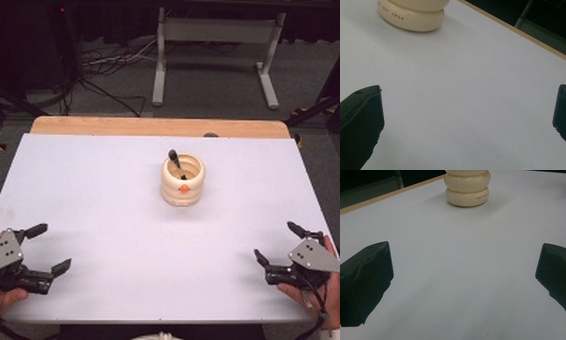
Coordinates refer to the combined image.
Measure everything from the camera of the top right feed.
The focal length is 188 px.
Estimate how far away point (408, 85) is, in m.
0.20
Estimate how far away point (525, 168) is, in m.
0.17
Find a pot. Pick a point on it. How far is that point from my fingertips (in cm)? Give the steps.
Where the fingertips would meet: at (465, 91), depth ≈ 11.2 cm
Pot: at (413, 1), depth ≈ 24.2 cm
Forward = object depth − fingertip depth = 24.2 − 11.2 = 13.0 cm
Right of the fingertips ≈ -5.7 cm
Down from the fingertips ≈ -10.8 cm
Distance = √(forward² + right² + down²) = √(13.0² + (-5.7)² + (-10.8)²) = 17.8 cm
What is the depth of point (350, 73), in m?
0.18
